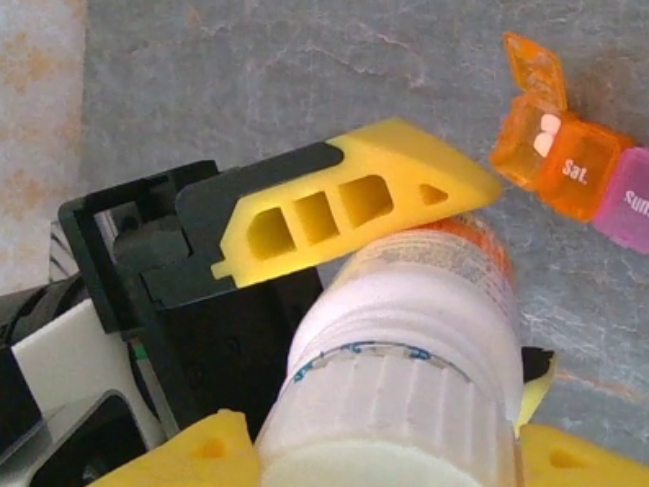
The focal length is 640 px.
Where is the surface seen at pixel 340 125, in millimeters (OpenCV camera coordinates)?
(11, -74, 399)

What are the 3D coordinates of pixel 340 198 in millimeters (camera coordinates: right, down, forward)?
(4, -10, 142)

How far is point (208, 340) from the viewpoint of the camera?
0.168m

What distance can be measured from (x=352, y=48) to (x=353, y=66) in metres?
0.011

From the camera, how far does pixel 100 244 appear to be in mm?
165

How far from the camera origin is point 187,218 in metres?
0.148

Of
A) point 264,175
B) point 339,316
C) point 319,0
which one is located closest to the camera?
point 339,316

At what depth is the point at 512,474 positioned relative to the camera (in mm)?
81

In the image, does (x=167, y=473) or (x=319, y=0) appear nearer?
(x=167, y=473)

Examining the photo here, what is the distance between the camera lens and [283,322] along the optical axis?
0.189 m

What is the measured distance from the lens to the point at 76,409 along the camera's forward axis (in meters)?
0.129

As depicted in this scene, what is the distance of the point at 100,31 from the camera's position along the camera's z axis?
60.4 centimetres

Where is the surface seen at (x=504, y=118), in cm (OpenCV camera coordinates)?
(9.1, -6.3, 31.4)

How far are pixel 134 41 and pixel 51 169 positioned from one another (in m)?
0.237

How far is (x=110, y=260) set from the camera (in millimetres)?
166

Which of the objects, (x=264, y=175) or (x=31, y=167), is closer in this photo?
(x=264, y=175)

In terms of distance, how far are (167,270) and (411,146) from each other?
0.063 metres

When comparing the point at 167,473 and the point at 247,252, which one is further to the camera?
the point at 247,252

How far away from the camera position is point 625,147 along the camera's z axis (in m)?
0.253

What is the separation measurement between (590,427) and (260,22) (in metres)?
0.327

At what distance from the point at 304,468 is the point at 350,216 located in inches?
2.82

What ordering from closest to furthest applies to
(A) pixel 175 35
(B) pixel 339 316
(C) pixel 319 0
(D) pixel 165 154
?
1. (B) pixel 339 316
2. (C) pixel 319 0
3. (A) pixel 175 35
4. (D) pixel 165 154

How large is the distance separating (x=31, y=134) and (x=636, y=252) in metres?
0.626
